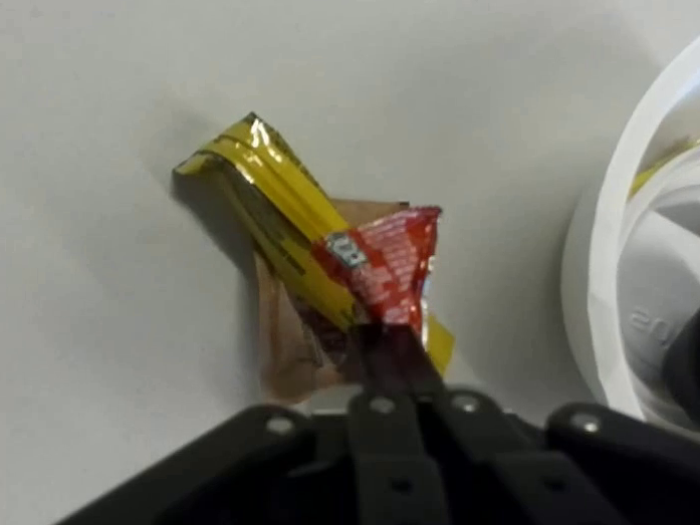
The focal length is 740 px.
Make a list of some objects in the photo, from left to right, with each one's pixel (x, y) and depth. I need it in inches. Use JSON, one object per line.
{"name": "yellow candy wrapper", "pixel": [284, 210], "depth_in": 7.4}
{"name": "brown wrapper", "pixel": [294, 364], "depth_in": 7.9}

